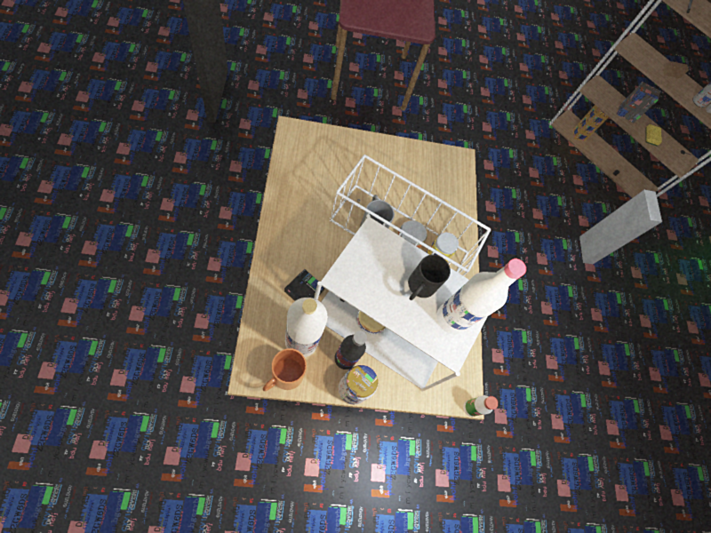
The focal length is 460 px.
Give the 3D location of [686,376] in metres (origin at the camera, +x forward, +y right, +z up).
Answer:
(2.124, 1.538, -0.510)

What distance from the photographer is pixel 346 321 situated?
1.252 m

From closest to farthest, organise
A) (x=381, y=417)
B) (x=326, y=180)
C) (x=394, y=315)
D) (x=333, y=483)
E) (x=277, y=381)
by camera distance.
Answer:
(x=394, y=315), (x=277, y=381), (x=326, y=180), (x=333, y=483), (x=381, y=417)

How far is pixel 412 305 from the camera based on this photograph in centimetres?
102.7

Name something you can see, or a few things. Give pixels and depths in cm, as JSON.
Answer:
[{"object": "mug", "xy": [287, 369], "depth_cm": 117.8}, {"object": "can", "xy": [415, 231], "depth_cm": 136.4}, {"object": "bottle", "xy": [478, 298], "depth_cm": 83.9}]

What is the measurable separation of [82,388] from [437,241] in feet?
4.630

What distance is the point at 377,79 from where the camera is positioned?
8.272 ft

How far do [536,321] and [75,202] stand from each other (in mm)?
2109

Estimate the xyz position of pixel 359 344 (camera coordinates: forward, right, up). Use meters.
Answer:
(1.004, 0.009, -0.171)

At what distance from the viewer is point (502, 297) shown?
0.828m

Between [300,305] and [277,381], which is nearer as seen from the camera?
[300,305]

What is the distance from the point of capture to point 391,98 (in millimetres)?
2486

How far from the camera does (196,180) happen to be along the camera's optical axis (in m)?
2.102

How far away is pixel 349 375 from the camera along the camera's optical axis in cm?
106.6

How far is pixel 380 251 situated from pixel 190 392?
1.101 m

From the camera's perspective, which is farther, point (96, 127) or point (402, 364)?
point (96, 127)

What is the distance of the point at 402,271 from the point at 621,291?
169.4 cm

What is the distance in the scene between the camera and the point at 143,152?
2.114 meters
